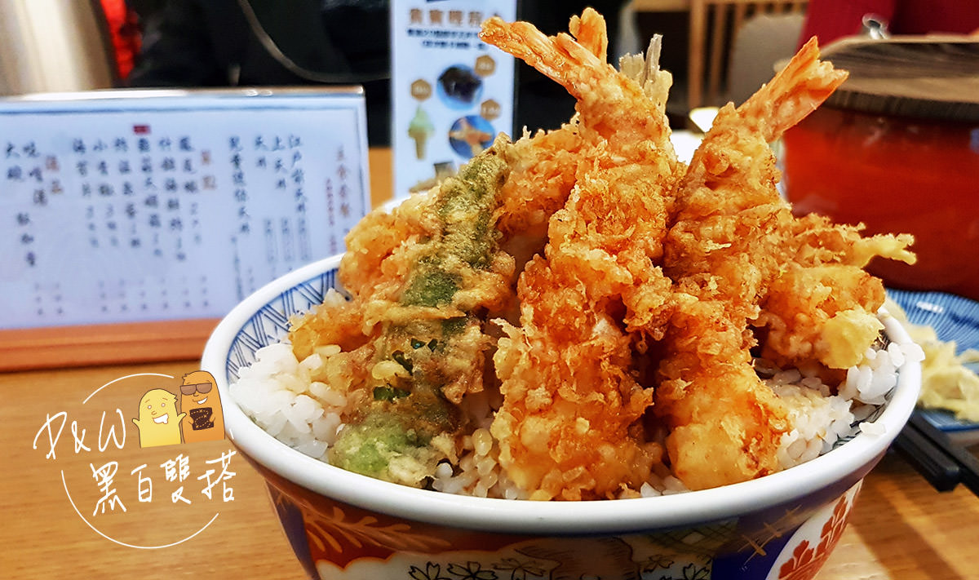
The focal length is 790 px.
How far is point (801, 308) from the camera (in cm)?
22.0
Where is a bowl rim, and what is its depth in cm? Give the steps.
Location: (538, 510)
Edges: (230, 436), (871, 466)
Span in the image = √((871 − 230)² + (466 − 436)²) = 642 px
True span ≈ 14.0 cm
Depth = focal length × true span / span in the image = 790 × 14.0 / 642 = 17.2 cm
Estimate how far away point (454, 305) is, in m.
0.212
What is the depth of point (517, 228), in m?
0.231
